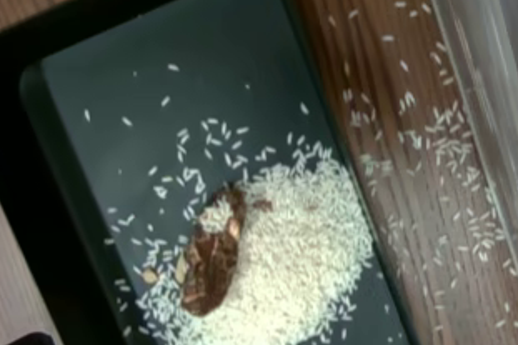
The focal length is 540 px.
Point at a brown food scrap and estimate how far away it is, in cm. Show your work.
Pixel: (214, 247)
Edges: (188, 246), (237, 255)
Apparent size = sqrt((237 - 188)^2 + (255 - 246)^2) = 50 px
Physical size ≈ 2.7 cm
Depth = focal length * physical size / apparent size = 540 * 2.7 / 50 = 29.2 cm
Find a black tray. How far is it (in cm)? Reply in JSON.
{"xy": [195, 14], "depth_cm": 29.6}
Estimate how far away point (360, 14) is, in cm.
29.1
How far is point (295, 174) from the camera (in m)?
0.30
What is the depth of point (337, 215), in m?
0.31
